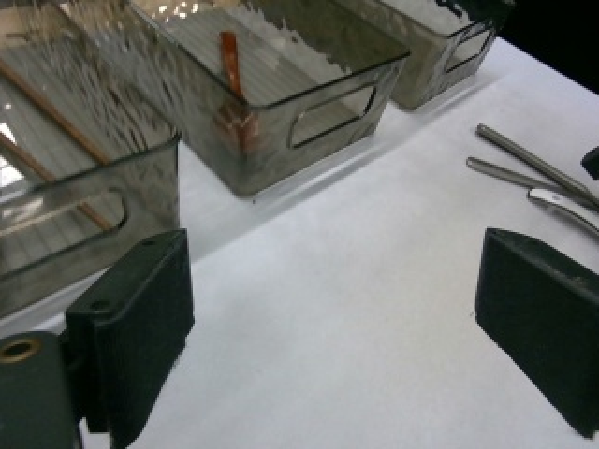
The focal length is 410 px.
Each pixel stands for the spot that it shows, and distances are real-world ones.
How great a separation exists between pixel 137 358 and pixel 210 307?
0.524ft

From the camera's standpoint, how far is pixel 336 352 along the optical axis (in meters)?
0.225

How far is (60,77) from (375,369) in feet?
1.007

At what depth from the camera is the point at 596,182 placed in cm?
37.3

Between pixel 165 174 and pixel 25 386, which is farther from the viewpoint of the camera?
pixel 165 174

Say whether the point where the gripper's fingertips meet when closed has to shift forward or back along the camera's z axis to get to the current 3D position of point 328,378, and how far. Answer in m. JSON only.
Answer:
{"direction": "forward", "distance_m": 0.102}

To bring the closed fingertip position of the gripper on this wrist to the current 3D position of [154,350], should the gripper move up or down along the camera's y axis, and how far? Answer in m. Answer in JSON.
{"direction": "down", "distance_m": 0.017}

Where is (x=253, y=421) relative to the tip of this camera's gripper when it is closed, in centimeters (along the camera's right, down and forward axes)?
(-3.3, 8.8, 8.2)

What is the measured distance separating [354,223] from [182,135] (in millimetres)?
141

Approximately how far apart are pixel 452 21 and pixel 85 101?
1.286ft

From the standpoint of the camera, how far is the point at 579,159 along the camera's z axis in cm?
39.3

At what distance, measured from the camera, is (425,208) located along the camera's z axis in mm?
310

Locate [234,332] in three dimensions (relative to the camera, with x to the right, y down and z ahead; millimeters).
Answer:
(-35, 59, 222)

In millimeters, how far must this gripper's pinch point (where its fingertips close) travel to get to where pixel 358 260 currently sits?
157

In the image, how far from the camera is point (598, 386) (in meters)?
0.067

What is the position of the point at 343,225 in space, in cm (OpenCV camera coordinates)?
(3.1, 0.1, 28.3)

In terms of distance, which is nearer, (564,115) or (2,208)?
(2,208)

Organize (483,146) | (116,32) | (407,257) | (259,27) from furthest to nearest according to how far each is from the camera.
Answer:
(259,27), (483,146), (116,32), (407,257)

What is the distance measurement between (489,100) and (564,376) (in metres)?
0.421

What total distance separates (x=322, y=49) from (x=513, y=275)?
1.065 ft

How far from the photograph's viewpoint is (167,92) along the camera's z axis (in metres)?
0.286

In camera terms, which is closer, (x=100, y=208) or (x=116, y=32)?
(x=100, y=208)

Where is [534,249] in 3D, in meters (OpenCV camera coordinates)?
(0.049, 0.005, 0.085)

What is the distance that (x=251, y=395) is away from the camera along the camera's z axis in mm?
203

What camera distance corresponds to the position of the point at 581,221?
13.01 inches

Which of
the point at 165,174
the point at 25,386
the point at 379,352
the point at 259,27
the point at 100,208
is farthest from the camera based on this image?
the point at 259,27

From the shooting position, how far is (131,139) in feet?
0.818
